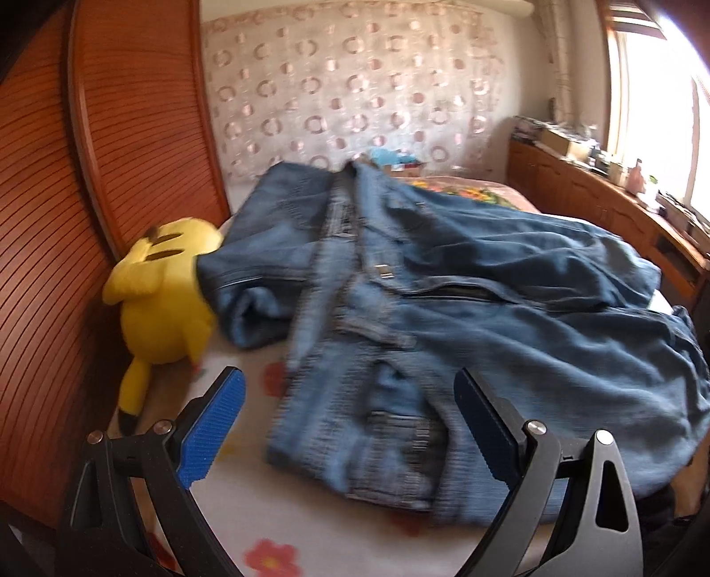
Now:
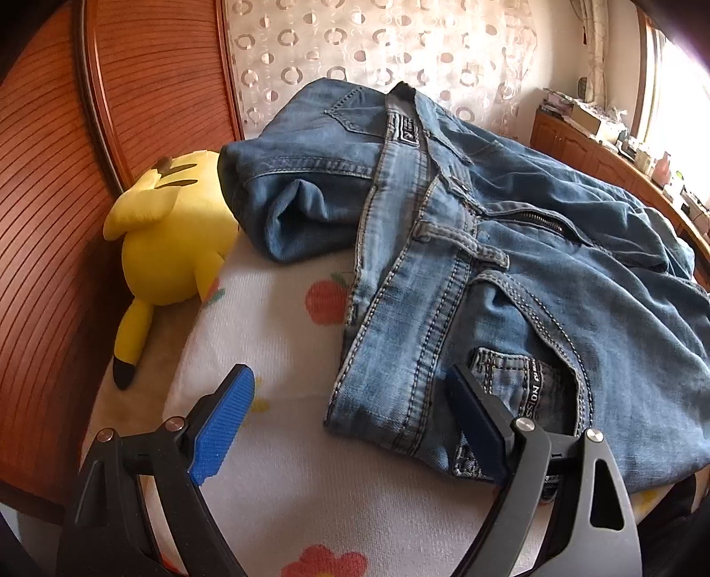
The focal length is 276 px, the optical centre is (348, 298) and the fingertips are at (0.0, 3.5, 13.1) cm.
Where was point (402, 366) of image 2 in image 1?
[311, 424]
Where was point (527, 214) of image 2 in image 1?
[446, 287]
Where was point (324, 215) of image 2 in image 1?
[272, 313]
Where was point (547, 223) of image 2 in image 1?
[468, 292]
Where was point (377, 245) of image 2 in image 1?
[304, 339]
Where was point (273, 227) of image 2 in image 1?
[237, 323]
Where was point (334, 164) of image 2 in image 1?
[277, 271]
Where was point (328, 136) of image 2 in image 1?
[279, 235]
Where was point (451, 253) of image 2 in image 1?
[359, 340]
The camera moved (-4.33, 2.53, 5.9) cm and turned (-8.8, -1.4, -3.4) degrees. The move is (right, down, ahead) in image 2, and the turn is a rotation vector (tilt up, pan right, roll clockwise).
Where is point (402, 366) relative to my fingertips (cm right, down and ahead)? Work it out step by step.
Same point in image 1: (311, 424)
Lens distortion: too large to triangulate
Estimated depth ≈ 11.0 cm
Right of the camera = (x - centre x) · depth / focal length = (402 - 348) · 11.0 / 276 = 2.2 cm
Down from the camera = (y - centre y) · depth / focal length = (366 - 298) · 11.0 / 276 = 2.7 cm
From the fingertips = (right, down, depth) - fingertips = (2.2, 2.7, 11.0) - (0.0, 3.5, 13.1) = (2.2, -0.8, -2.1) cm
Between the fingers? maybe
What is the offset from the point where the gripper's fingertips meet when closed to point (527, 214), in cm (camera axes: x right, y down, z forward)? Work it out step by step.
Same point in image 1: (446, 287)
Lens distortion: too large to triangulate
Estimated depth ≈ 17.8 cm
Right of the camera ≈ 14.3 cm
Down from the camera ≈ -6.8 cm
From the fingertips = (right, down, depth) - fingertips = (14.3, -6.8, 17.8) - (0.0, 3.5, 13.1) = (14.3, -10.3, 4.7) cm
Between the fingers? no
